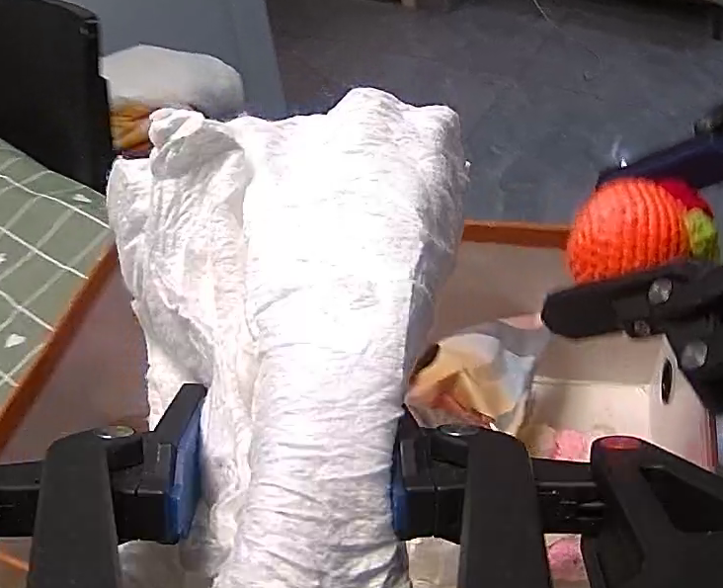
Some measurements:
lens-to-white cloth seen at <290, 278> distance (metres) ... 0.118
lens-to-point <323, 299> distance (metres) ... 0.116
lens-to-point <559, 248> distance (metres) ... 0.350
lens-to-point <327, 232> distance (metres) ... 0.120
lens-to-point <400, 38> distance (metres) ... 2.351
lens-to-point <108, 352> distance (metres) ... 0.367
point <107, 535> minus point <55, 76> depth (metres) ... -0.550
